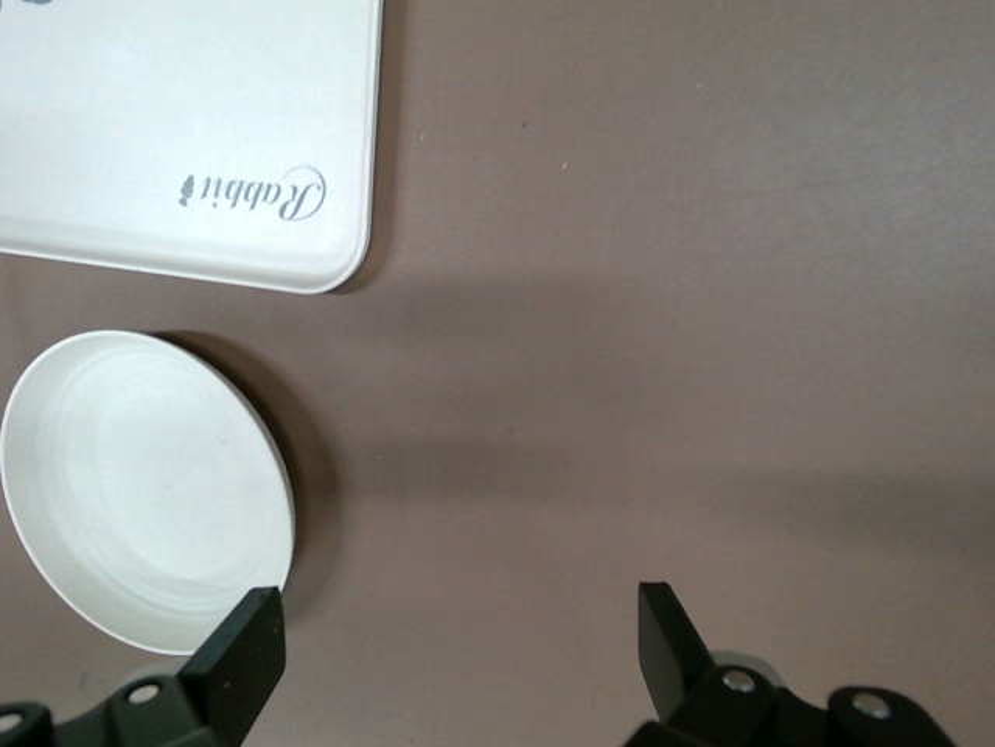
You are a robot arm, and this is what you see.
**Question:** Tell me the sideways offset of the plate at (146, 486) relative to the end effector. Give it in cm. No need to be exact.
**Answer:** left: 20 centimetres

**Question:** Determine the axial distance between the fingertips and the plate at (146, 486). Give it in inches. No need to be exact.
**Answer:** 8 inches

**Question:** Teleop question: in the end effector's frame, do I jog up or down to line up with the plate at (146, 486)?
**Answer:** down

